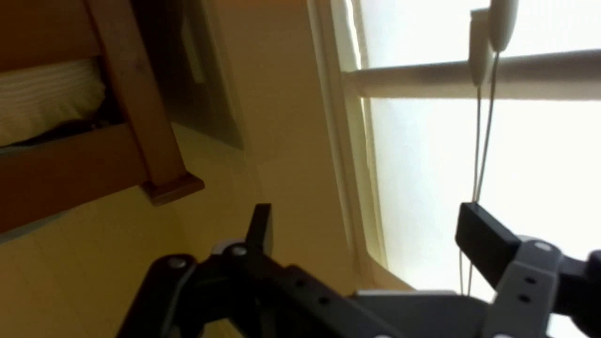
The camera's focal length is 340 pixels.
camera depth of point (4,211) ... 35 cm
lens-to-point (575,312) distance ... 11 cm
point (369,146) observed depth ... 25 cm
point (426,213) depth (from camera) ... 23 cm
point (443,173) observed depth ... 21 cm
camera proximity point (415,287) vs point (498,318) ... point (498,318)
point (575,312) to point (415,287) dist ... 15 cm
